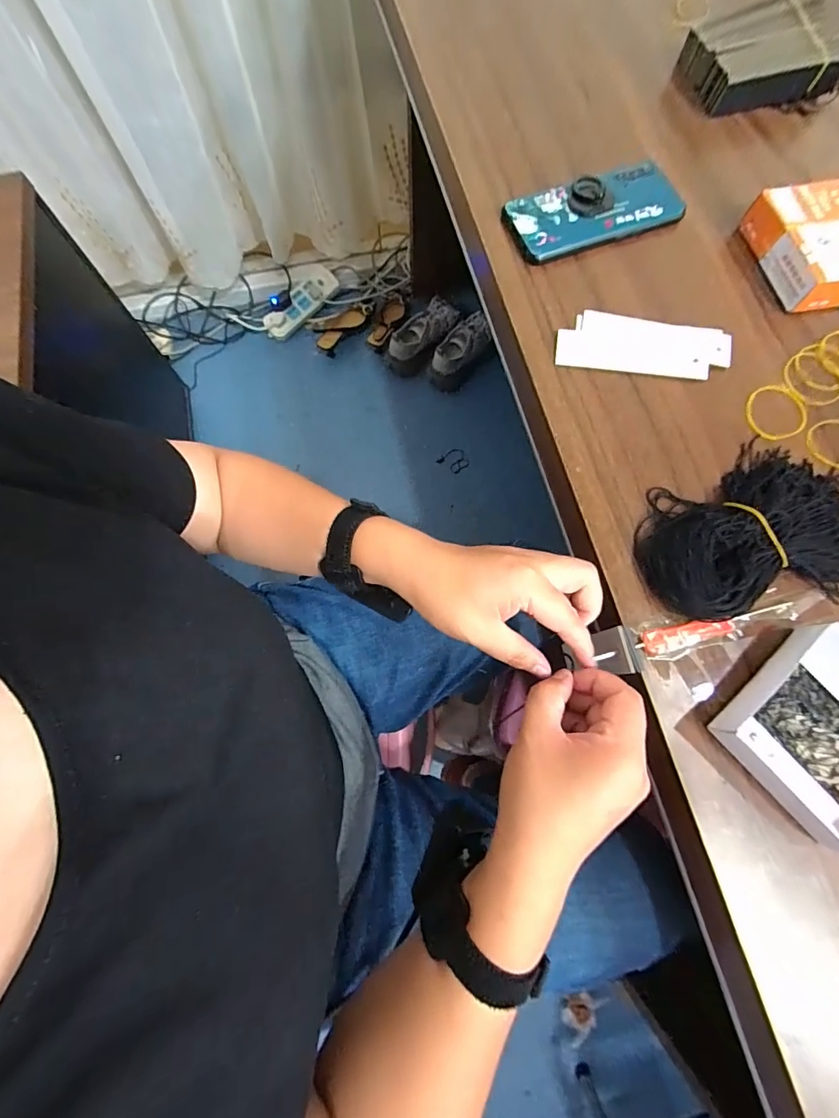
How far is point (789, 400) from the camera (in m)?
0.36
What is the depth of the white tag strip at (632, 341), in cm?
37.7
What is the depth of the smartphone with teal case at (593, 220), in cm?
41.1
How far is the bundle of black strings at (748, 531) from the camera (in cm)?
32.0
